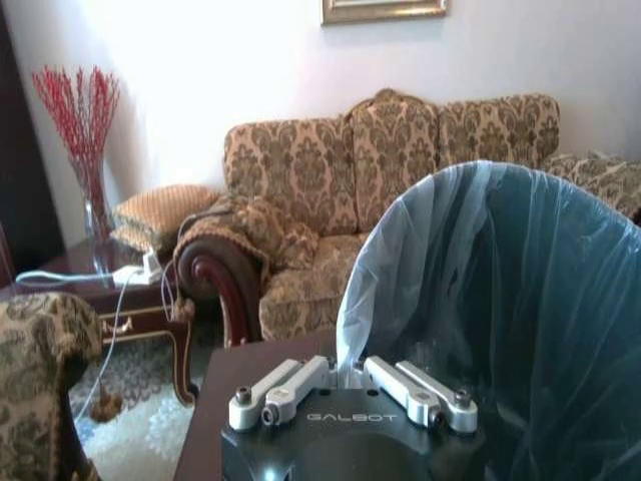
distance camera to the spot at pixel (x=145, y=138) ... 7 ft.
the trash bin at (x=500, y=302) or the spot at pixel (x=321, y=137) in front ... The trash bin at (x=500, y=302).
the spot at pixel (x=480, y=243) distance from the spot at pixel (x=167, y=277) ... 5 ft.
